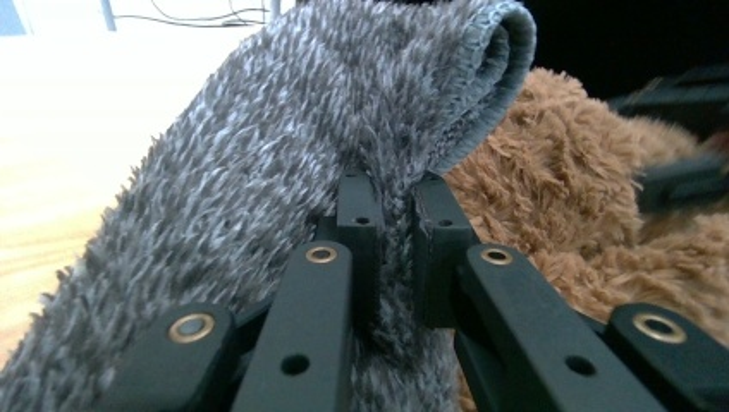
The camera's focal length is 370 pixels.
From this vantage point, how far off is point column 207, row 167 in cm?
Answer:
~9.9 cm.
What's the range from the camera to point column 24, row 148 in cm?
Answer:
~24.7 cm.
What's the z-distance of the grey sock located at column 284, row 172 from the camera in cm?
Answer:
~10.2 cm.
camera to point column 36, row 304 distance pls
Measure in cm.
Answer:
~17.6 cm.
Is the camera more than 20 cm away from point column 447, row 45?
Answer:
No.
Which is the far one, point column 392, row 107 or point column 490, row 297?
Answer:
Point column 392, row 107.
